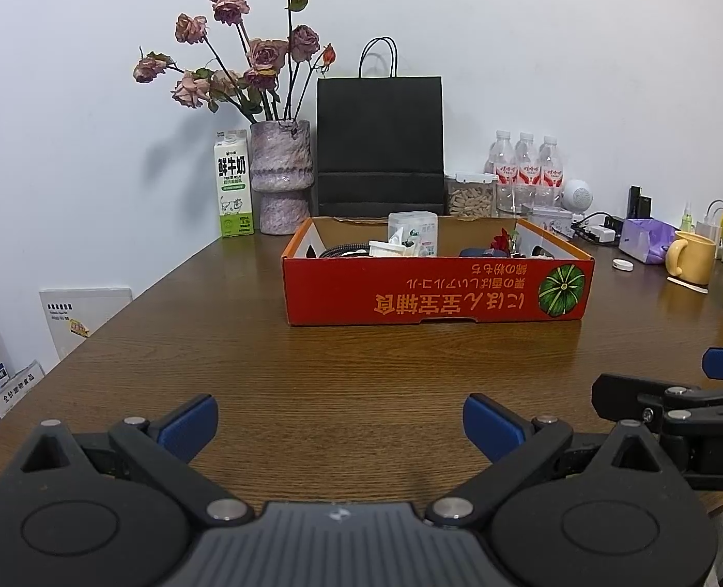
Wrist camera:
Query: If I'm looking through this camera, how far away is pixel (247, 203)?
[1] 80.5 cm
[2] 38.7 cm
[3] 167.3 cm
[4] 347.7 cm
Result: [1]
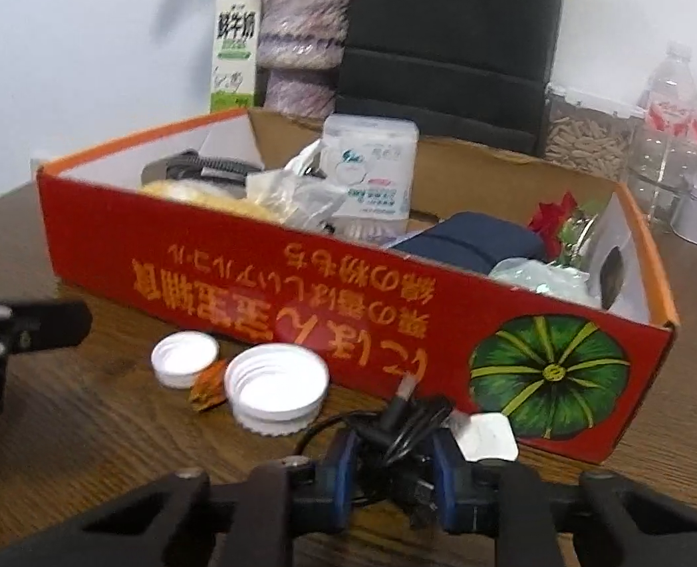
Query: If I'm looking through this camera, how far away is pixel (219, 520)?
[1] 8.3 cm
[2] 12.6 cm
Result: [1]
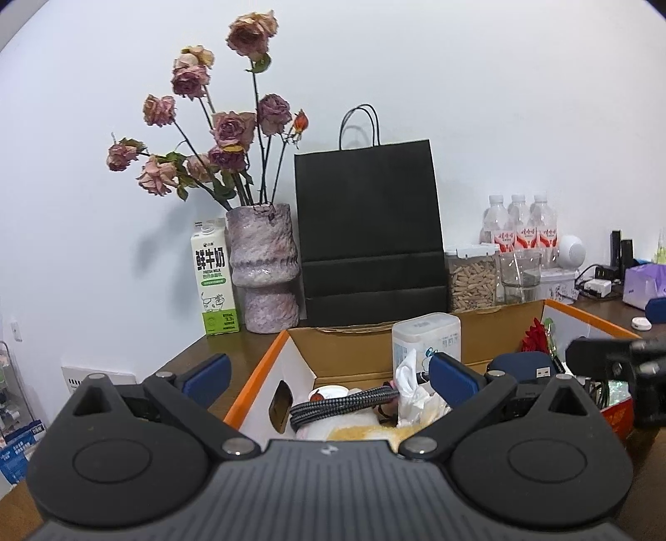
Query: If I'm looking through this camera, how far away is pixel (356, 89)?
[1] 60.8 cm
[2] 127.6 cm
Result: [1]
